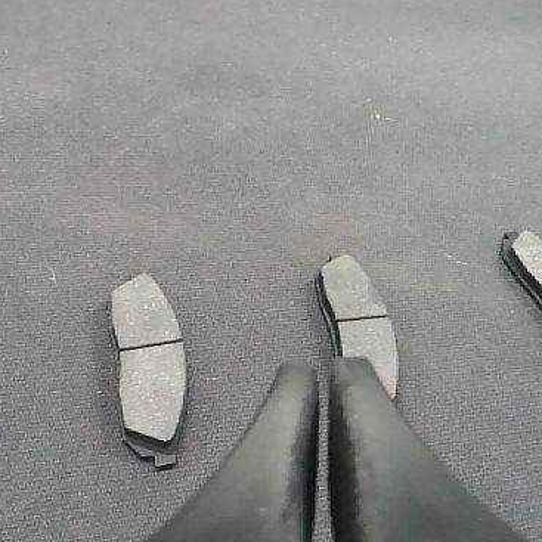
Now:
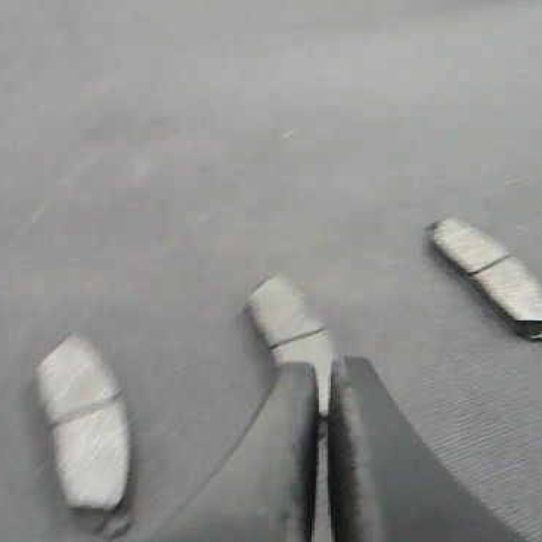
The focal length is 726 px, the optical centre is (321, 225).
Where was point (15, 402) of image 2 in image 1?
[82, 323]
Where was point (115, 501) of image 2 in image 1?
[167, 436]
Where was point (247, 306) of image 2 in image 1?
[314, 277]
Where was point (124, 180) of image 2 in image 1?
[214, 131]
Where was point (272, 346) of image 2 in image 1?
[334, 321]
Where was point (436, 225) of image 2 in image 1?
[512, 235]
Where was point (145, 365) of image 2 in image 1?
[210, 314]
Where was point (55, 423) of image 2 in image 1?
[121, 348]
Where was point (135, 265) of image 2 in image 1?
[213, 215]
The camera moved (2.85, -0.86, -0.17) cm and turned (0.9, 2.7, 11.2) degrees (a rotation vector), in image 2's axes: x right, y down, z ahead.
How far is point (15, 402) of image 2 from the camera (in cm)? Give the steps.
In image 1: (82, 323)
Lens distortion: small
Corrected for the turn = (82, 323) rotated by (-0.9, -2.7, -11.2) degrees = (68, 385)
Shift in x = 68 - 15 = 53 px
Pixels from centre = 68 - 321 = -253 px
Depth = (focal length × move right - pixels from centre × move ahead) / shift = (726 × 2.85 - (-253) × (-0.17)) / 53 = (2069.1 - 43.01) / 53 = 2026.09 / 53 = 38.2 cm
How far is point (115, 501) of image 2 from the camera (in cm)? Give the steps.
In image 1: (167, 436)
Lens distortion: small
Corrected for the turn = (167, 436) rotated by (-0.9, -2.7, -11.2) degrees = (176, 480)
Shift in x = 176 - 115 = 61 px
Pixels from centre = 176 - 321 = -145 px
Depth = (focal length × move right - pixels from centre × move ahead) / shift = (726 × 2.85 - (-145) × (-0.17)) / 61 = (2069.1 - 24.65) / 61 = 2044.45 / 61 = 33.5 cm
